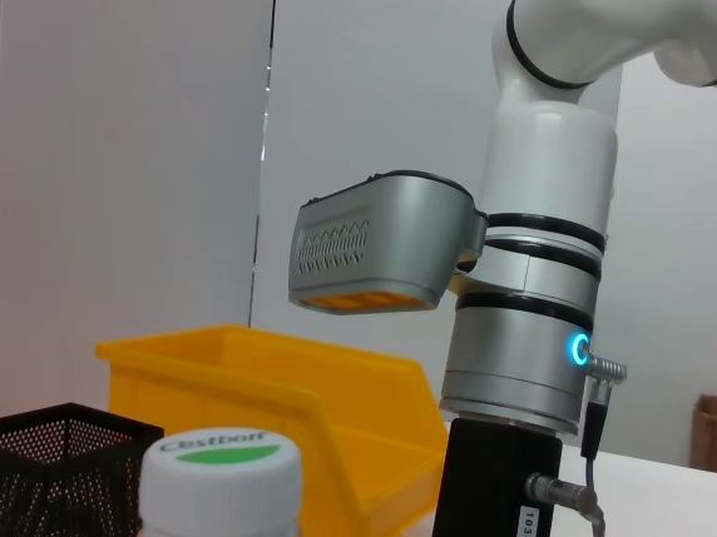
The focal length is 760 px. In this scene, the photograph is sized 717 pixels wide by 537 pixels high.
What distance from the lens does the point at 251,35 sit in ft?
2.913

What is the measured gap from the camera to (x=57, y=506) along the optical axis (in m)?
0.344

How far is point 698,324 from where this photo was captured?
2.480m

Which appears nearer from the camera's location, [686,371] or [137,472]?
[137,472]

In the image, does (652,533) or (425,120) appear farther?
(425,120)

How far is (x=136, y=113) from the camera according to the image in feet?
2.307

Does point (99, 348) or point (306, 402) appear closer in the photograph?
point (306, 402)

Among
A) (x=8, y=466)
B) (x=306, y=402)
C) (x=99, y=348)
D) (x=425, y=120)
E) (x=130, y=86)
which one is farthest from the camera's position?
(x=425, y=120)

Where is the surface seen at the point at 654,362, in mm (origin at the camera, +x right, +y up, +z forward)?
(974, -310, 2527)

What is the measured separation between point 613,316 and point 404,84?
188.1 centimetres

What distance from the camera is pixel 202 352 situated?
0.621 meters

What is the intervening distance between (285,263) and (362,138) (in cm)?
18.1

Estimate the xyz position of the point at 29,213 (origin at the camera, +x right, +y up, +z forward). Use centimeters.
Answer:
(-25.4, 4.3, 59.6)

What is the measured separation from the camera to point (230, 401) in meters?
0.483

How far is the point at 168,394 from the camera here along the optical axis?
1.672 feet

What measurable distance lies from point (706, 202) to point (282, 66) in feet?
6.329

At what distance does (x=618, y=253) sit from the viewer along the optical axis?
253.0cm

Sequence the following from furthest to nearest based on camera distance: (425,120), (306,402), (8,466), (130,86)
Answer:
1. (425,120)
2. (130,86)
3. (306,402)
4. (8,466)

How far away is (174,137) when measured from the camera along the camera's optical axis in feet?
2.509

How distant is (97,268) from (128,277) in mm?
45

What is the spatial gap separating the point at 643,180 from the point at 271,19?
1870mm

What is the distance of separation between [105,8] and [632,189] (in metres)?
2.156

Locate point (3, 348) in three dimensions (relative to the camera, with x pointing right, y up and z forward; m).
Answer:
(-0.268, -0.061, 0.585)
